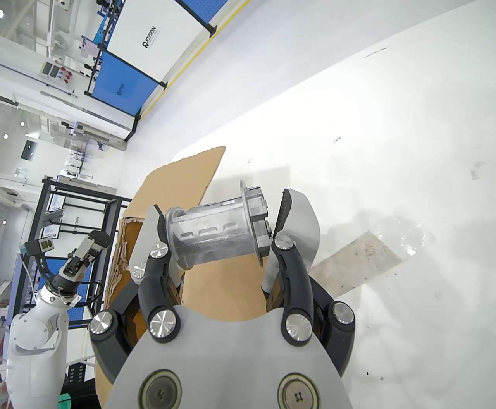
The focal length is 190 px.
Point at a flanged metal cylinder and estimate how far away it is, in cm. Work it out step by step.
Pixel: (217, 236)
Opposite edges: (167, 235), (266, 219)
Apparent span = sqrt((266 - 167)^2 + (235 - 219)^2) = 100 px
Actual span ≈ 5.9 cm
Distance = focal length * actual span / apparent span = 190 * 5.9 / 100 = 11.2 cm
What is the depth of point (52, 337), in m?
0.397
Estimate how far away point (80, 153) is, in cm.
431.9
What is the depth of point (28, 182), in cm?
395.6
